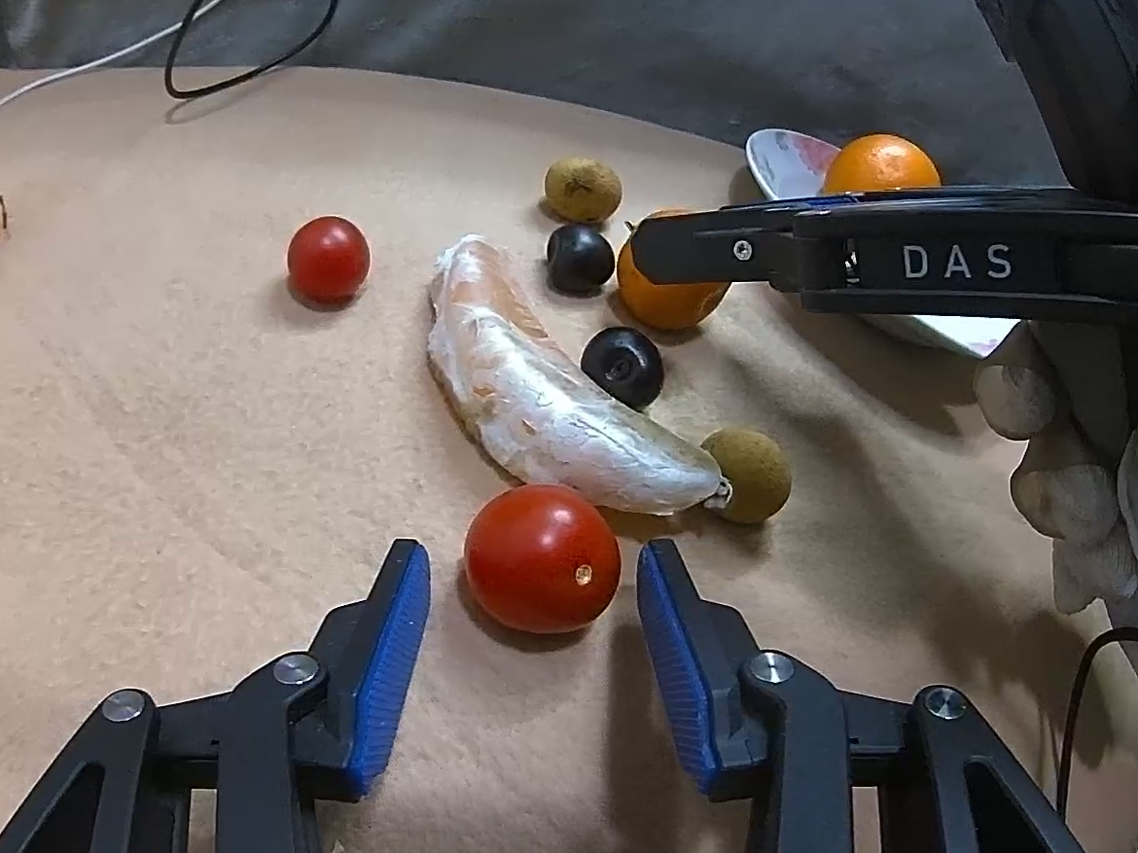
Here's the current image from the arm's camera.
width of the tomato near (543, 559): 30 mm.
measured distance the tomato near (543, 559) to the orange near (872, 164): 269 mm.
